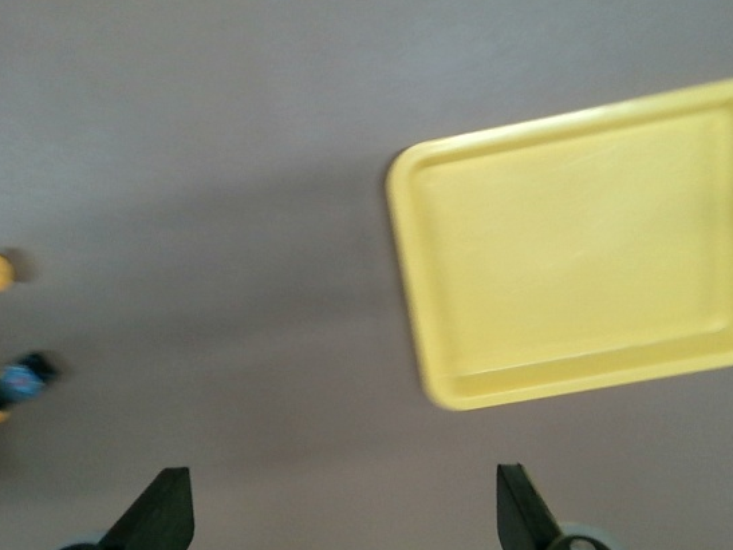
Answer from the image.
pixel (12, 121) z distance from camera = 0.479 m
depth at pixel (39, 545) = 0.616 m
pixel (614, 352) distance from lens = 0.516 m
